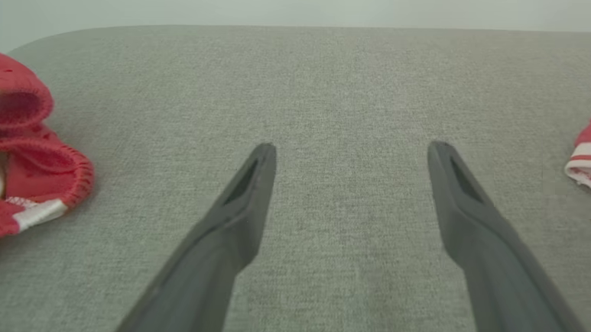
depth of the surface at (475, 220) (metres) ... 0.075
direct distance the surface at (332, 158)–the surface at (14, 168) (metres) ... 0.164
viewer distance to the surface at (558, 109) (metres) ... 0.233
camera distance the surface at (317, 101) minus the surface at (140, 170) (metres) ... 0.035
distance the surface at (458, 330) to the surface at (317, 101) (metres) ... 0.165
the surface at (458, 330) distance from lens (metres) ... 0.143
